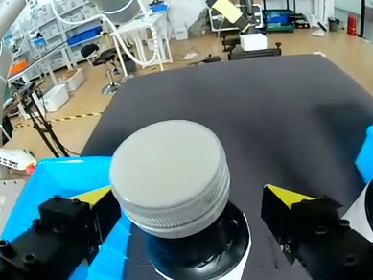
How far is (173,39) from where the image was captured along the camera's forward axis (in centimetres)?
366.3

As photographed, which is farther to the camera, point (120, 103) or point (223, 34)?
point (223, 34)

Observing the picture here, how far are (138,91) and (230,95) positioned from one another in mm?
253

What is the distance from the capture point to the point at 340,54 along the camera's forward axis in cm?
208.3

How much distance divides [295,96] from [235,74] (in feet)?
0.590

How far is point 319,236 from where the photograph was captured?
52mm

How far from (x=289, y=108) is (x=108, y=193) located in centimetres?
37.5

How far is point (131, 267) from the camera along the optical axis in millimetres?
206

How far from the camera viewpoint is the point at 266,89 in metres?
0.432

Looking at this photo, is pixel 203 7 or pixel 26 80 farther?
pixel 203 7

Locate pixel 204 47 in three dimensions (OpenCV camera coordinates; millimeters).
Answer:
(277, -1457, 2960)

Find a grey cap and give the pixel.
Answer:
(171, 173)

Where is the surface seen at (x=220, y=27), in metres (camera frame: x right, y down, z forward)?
(0.560, -1.921, 3.055)

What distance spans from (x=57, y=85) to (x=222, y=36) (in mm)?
2774

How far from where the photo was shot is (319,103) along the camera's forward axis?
35.9 centimetres

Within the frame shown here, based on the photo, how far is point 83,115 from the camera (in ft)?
6.741

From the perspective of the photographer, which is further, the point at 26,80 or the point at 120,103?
the point at 26,80

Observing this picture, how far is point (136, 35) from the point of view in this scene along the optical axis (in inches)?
99.68
